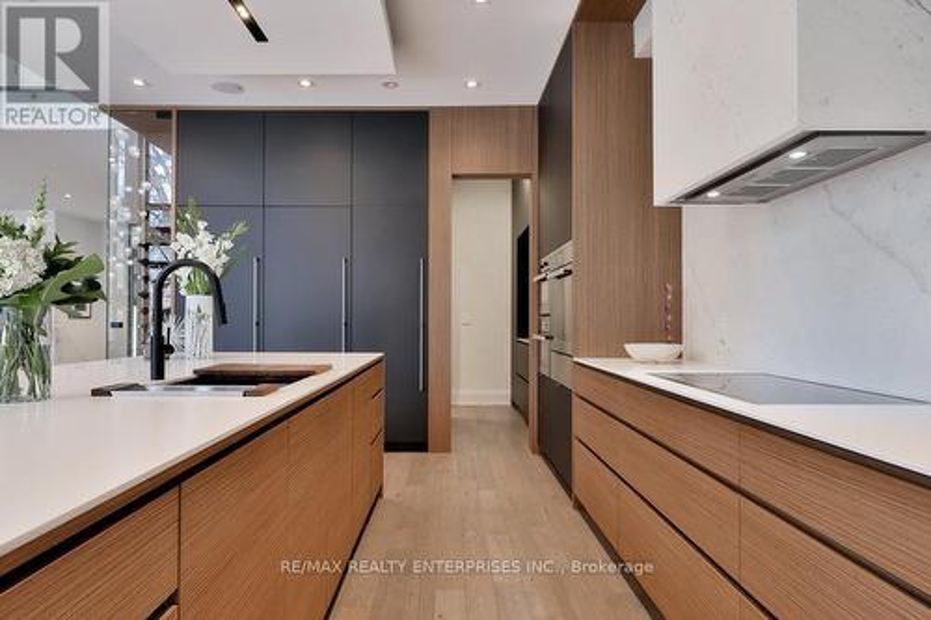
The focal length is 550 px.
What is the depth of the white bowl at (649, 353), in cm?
264.9
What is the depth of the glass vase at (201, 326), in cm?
249.0
